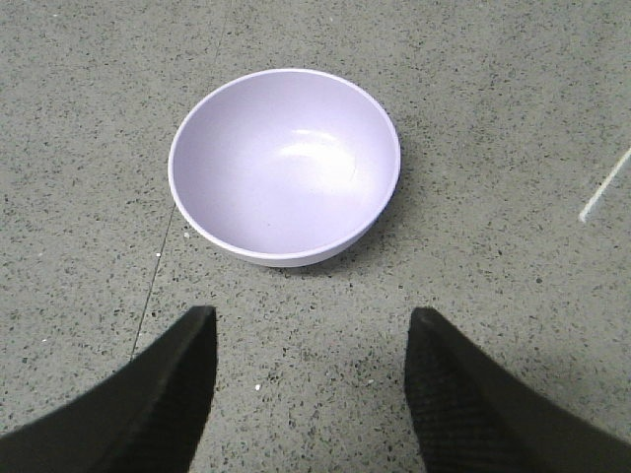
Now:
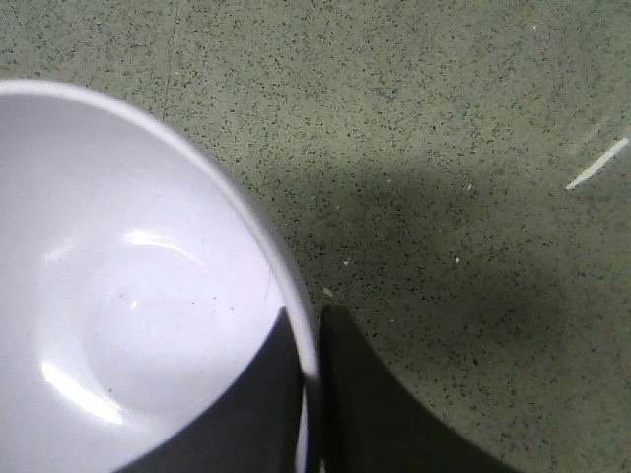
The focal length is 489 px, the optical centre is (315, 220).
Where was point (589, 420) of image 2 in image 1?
[617, 309]
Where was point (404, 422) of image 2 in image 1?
on the gripper
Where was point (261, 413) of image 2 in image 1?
on the gripper
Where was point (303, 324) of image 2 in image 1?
moved
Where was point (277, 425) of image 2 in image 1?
on the gripper
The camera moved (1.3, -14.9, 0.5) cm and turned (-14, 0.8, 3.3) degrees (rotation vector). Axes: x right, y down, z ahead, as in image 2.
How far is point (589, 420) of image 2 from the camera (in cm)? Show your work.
In image 1: (617, 309)
Lens distortion: small
With the camera's turn undone = (617, 309) rotated by (14, -0.8, -3.3) degrees = (606, 171)
Shift in y = 171 - 420 = -249 px
Pixels from centre = 171 - 220 = -49 px
Depth = (focal length * move down - pixels from centre * move ahead) / shift = (489 * (-14.9) - (-49) * 0.5) / (-249) = (-7286.1 - (-24.5)) / (-249) = -7261.6 / (-249) = 29.2 cm
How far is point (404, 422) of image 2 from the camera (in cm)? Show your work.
In image 1: it moves with the camera, so can't triangulate
Estimated depth ~ 7.1 cm
